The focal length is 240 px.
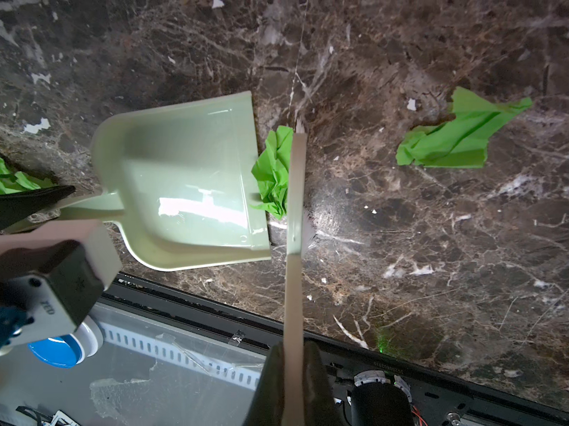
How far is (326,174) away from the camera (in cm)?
19.9

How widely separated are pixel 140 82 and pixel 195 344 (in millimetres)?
277

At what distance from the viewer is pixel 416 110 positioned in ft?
0.559

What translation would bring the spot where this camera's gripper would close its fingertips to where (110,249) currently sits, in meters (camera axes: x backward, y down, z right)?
(-0.037, -0.035, -0.094)

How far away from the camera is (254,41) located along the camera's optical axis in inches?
6.81

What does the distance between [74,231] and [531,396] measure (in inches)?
16.81

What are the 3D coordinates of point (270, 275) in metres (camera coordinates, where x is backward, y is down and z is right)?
(-0.247, 0.061, -0.014)

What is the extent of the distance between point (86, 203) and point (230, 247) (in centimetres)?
11.7

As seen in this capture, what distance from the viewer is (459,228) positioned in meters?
0.195

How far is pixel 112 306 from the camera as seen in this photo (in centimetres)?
31.0

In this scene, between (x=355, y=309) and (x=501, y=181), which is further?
(x=355, y=309)

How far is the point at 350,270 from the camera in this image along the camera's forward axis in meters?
0.228

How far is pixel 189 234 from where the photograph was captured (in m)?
0.234

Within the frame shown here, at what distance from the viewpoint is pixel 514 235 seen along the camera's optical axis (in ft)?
0.619

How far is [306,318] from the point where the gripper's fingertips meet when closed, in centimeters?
17.9

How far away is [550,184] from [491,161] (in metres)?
0.046

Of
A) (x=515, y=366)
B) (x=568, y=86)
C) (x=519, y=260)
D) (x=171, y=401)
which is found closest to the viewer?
(x=568, y=86)

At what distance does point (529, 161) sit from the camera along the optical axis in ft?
0.553

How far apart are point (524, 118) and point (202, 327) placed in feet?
1.167

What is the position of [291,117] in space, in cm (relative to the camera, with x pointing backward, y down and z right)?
(-18.7, -6.9, 0.6)

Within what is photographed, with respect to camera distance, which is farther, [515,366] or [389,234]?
[515,366]

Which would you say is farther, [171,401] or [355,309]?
[171,401]

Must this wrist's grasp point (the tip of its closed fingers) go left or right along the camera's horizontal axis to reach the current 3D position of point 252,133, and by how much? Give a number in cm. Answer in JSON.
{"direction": "left", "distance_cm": 2.7}

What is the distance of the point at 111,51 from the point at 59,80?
0.195 feet

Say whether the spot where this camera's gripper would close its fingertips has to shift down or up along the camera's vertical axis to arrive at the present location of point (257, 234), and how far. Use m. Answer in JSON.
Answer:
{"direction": "up", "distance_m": 0.034}

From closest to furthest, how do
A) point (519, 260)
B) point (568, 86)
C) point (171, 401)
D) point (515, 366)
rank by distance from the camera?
1. point (568, 86)
2. point (519, 260)
3. point (515, 366)
4. point (171, 401)

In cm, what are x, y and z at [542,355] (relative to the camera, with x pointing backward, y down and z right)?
(-22.4, 13.2, 25.5)
